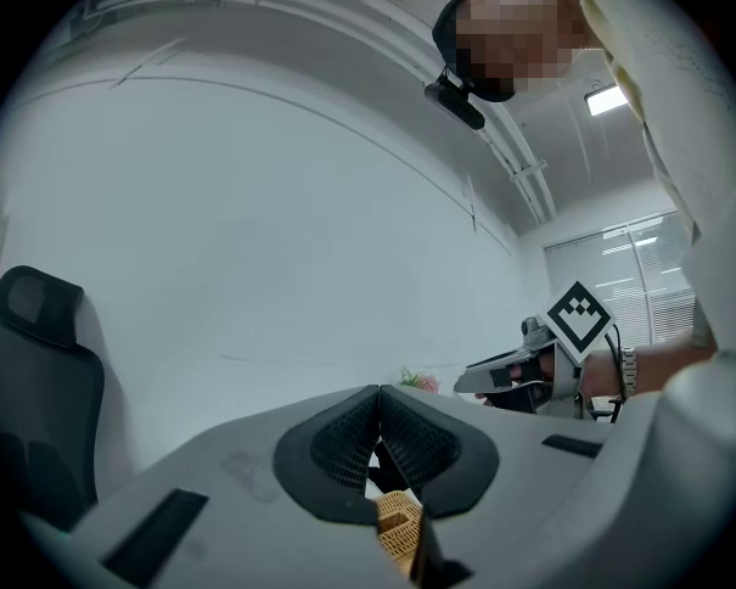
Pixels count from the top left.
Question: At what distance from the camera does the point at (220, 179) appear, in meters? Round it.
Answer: 0.44

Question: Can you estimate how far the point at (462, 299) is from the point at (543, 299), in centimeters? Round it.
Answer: 167

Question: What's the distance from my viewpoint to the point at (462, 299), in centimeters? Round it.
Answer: 98

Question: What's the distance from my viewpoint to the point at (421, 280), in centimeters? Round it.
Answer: 82

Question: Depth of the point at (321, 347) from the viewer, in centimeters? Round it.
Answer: 54

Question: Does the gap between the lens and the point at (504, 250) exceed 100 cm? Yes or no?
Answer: yes

